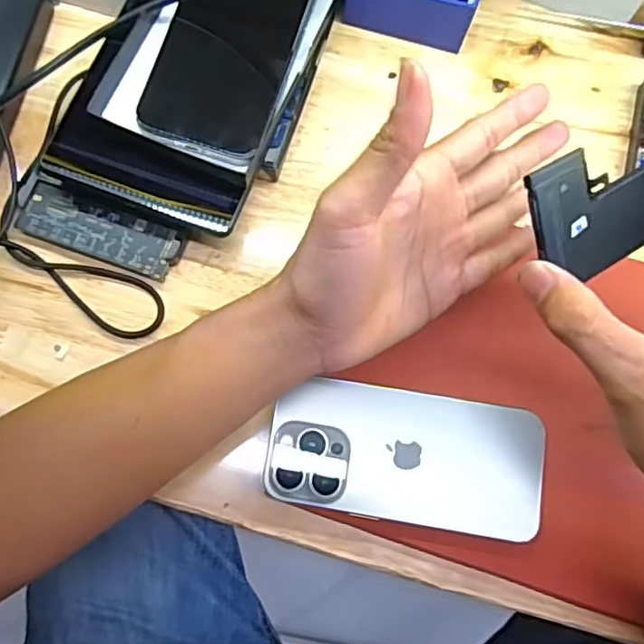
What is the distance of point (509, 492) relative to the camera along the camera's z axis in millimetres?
337

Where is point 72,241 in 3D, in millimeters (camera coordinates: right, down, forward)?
(-154, -49, 362)

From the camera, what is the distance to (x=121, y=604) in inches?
17.22

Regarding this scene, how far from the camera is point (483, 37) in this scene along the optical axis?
0.43m

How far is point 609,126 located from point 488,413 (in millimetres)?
207

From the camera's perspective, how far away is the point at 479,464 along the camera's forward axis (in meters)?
0.34

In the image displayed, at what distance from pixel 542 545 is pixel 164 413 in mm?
207

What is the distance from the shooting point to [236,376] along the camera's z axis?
0.915 feet

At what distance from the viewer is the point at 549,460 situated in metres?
0.34

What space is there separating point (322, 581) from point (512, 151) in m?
0.87

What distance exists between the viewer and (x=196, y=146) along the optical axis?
1.164ft

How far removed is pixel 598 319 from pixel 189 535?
13.56 inches

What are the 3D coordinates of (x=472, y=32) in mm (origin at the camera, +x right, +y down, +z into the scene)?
(96, -193, 425)

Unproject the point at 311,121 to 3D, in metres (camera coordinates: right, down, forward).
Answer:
(-0.010, -0.130, 0.403)

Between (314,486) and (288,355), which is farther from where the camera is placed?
(314,486)

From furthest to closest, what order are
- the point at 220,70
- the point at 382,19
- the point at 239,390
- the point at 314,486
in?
the point at 382,19
the point at 220,70
the point at 314,486
the point at 239,390

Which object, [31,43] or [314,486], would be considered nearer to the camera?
[314,486]

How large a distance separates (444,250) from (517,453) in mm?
119

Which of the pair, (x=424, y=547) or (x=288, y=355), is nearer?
(x=288, y=355)

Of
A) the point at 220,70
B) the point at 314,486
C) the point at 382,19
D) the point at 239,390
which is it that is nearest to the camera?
the point at 239,390

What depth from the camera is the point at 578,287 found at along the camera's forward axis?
0.27 metres

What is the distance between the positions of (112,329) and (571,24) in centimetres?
36.2

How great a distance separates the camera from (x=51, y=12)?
1.334 ft
